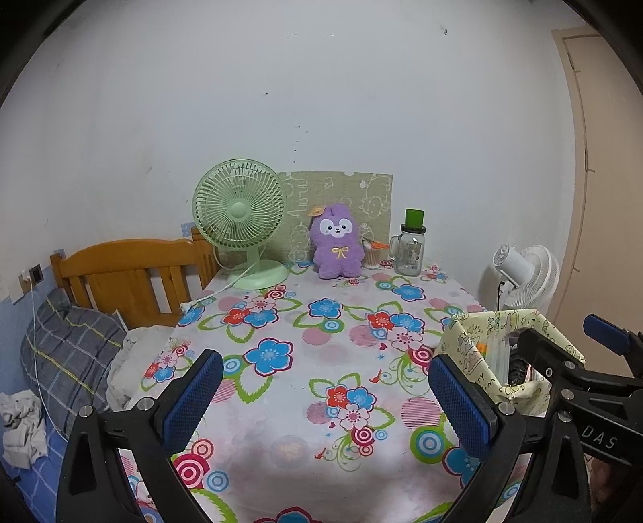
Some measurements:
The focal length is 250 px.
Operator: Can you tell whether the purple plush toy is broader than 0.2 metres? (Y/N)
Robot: N
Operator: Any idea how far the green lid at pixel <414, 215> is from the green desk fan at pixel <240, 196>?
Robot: about 0.451 metres
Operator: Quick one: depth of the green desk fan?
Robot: about 0.488 metres
